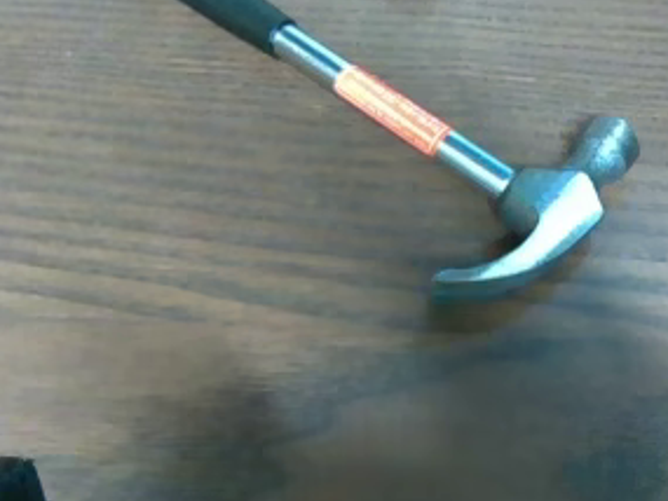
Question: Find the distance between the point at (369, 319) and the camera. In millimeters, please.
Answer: 186 mm

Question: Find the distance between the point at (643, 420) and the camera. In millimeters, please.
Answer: 168 mm

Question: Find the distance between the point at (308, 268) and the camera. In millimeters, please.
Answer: 194 mm

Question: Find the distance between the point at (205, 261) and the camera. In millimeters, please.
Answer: 198 mm

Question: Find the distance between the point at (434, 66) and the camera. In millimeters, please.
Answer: 218 mm

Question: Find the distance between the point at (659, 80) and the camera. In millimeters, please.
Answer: 208 mm

